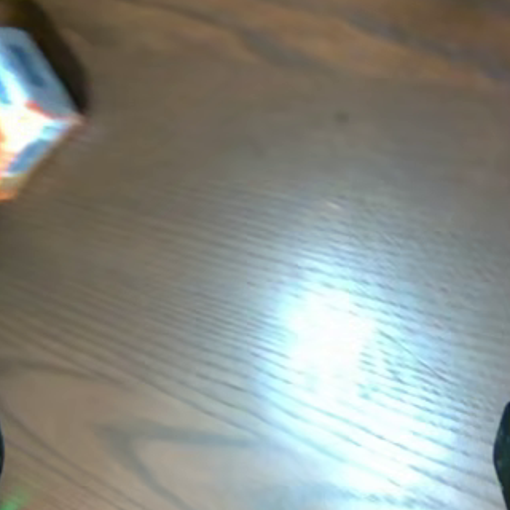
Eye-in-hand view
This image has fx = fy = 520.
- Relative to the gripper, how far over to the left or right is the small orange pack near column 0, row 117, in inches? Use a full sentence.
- The side-to-side move that centers the gripper on the small orange pack near column 0, row 117 is 4.4 in to the left.
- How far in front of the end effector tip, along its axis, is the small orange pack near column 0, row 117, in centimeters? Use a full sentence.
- The forward distance from the fingertips along the gripper's axis to the small orange pack near column 0, row 117 is 16.7 cm.
